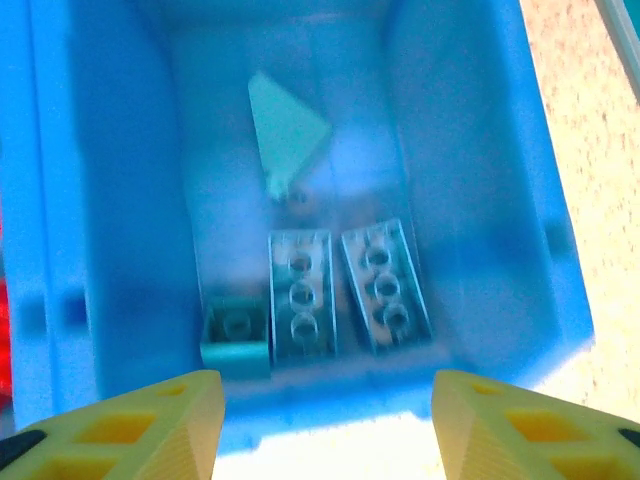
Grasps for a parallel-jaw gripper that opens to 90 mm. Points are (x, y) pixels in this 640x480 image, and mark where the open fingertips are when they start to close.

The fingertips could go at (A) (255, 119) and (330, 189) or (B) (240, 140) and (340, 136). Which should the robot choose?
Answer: B

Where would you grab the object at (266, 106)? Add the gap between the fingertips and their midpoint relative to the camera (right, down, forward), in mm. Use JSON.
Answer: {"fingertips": [[239, 155], [343, 139]], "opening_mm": 59, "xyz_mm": [-16, -54, 218]}

